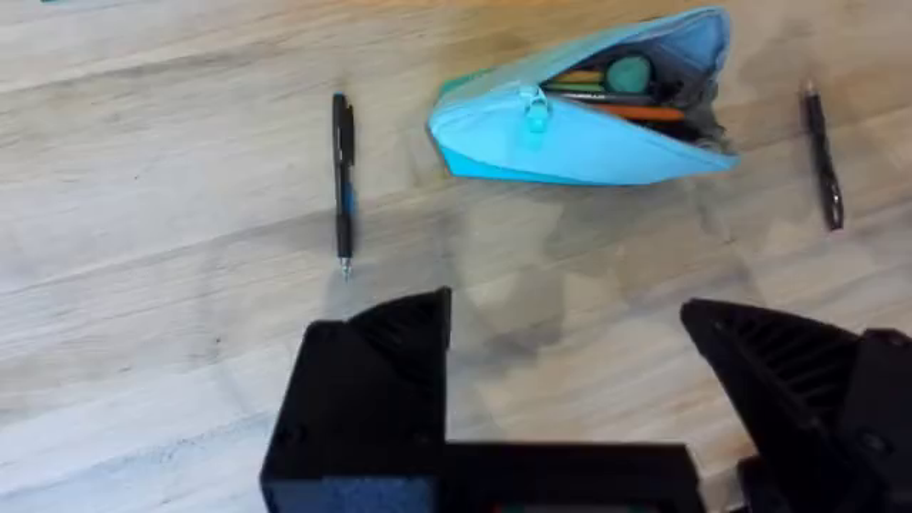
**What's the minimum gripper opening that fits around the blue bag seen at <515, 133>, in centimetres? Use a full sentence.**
Edge to edge, the blue bag seen at <515, 133> spans 11.4 cm.

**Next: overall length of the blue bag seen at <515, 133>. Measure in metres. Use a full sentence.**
In the real world, the longest dimension of the blue bag seen at <515, 133> is about 0.232 m.

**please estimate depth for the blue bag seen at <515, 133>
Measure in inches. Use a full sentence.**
Relative to the camera, the blue bag seen at <515, 133> sits at a depth of 14.6 in.

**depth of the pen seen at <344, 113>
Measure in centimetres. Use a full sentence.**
Measured from the camera, the pen seen at <344, 113> is 40.6 cm away.

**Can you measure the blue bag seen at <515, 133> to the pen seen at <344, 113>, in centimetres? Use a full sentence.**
The distance from the blue bag seen at <515, 133> to the pen seen at <344, 113> is 13.6 cm.

